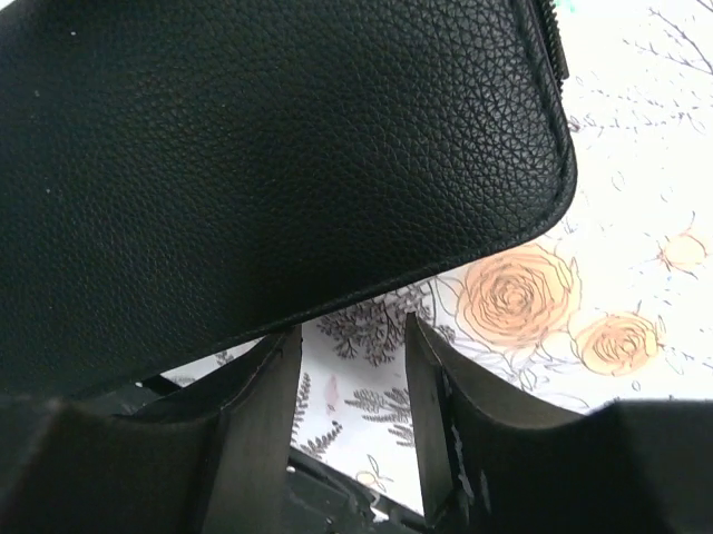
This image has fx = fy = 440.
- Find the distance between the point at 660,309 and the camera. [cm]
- Somewhere near 14.6 cm.
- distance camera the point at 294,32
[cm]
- Close to 10.1 cm.
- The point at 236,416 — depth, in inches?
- The depth is 2.8 in.
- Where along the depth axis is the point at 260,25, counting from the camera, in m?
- Close to 0.102 m.
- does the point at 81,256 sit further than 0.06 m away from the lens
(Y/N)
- Y
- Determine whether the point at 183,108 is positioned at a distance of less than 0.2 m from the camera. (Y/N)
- Y
